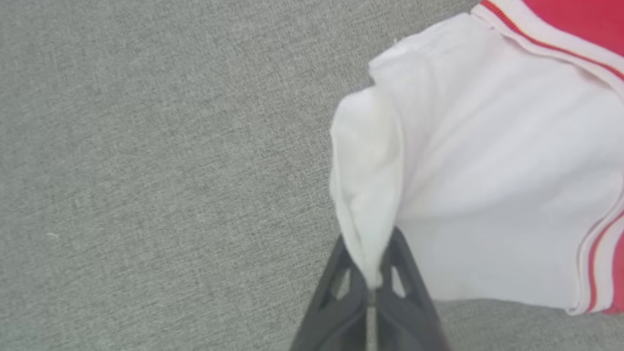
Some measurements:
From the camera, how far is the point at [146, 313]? 0.199 m
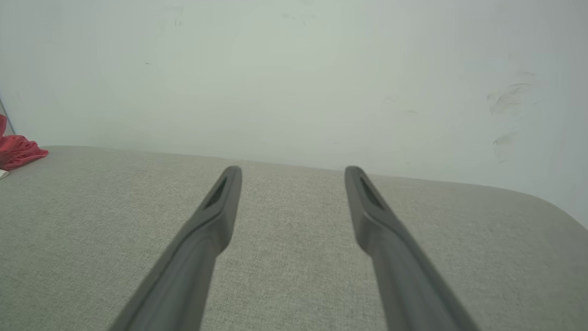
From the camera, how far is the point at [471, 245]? 0.305 m
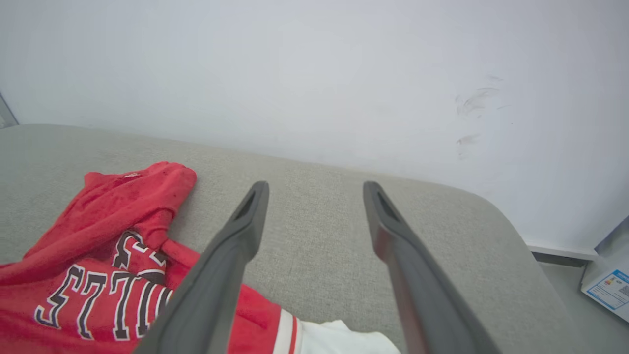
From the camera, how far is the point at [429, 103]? 0.539 m
